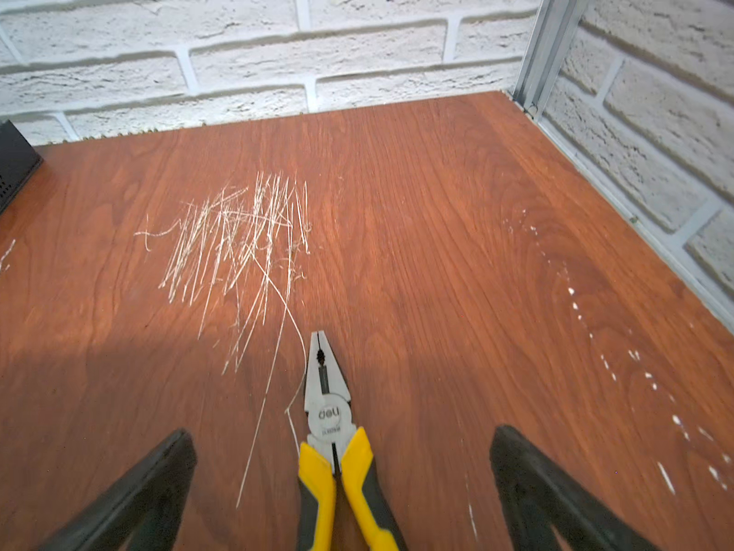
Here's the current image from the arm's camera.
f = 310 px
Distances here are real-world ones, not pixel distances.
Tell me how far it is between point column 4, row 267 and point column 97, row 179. 11.6 centimeters
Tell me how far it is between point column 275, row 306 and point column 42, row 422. 14.1 centimeters
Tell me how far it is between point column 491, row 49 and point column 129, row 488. 48.2 centimeters
